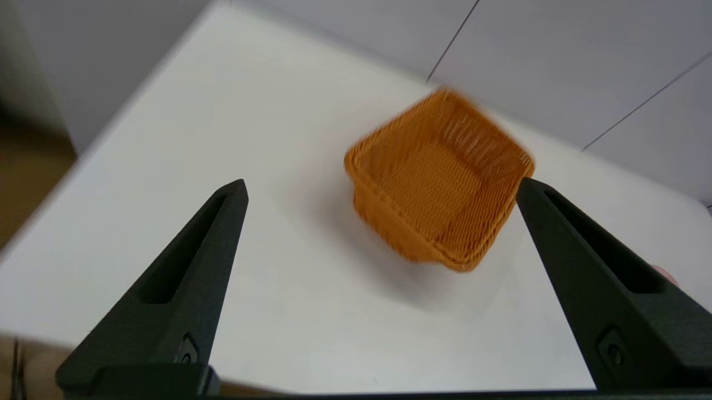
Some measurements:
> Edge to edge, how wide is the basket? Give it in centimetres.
19.6 centimeters
